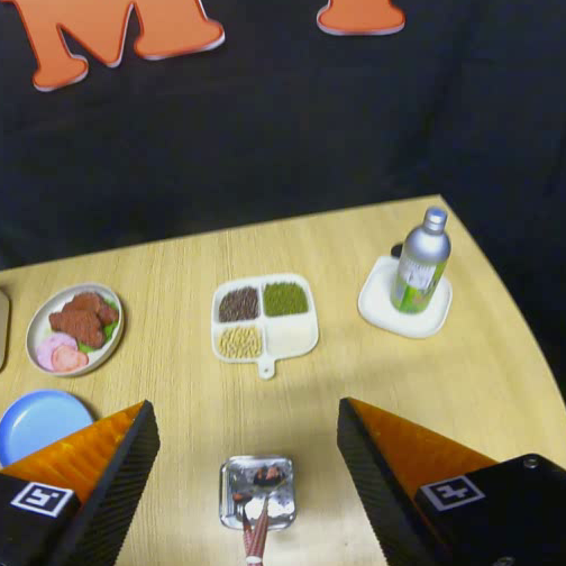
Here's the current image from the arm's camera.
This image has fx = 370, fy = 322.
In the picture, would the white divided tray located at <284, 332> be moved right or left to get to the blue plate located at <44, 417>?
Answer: Left
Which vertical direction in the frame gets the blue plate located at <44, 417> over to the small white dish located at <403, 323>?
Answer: Up
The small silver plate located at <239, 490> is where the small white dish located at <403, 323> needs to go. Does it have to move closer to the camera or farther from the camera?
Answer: Closer
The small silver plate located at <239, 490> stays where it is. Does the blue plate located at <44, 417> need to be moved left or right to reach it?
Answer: Right
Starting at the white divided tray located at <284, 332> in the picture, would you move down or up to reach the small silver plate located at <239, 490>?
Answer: Down
